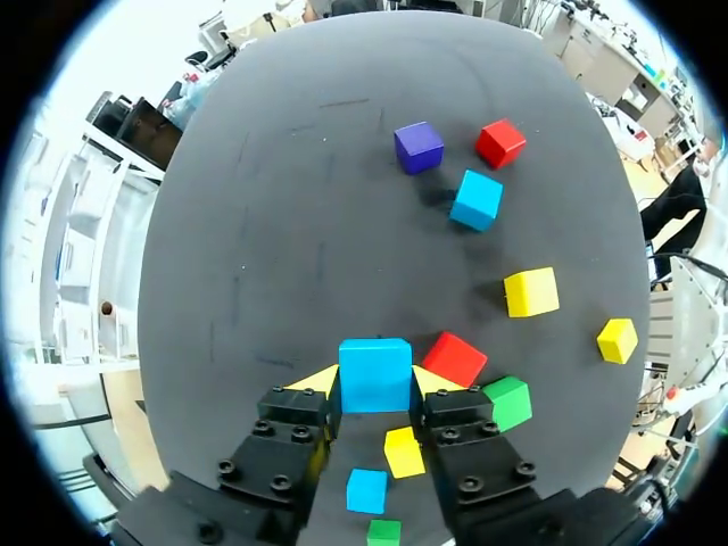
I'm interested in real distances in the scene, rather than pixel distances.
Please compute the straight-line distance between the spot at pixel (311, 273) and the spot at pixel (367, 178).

Around 0.096 meters

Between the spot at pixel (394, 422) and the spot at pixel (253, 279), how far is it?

Around 0.173 meters

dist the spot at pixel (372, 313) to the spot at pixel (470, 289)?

Around 0.078 meters

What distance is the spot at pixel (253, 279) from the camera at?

Around 0.198 meters

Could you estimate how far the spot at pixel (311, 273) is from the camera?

Around 0.192 meters

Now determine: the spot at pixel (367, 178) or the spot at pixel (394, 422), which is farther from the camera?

The spot at pixel (367, 178)

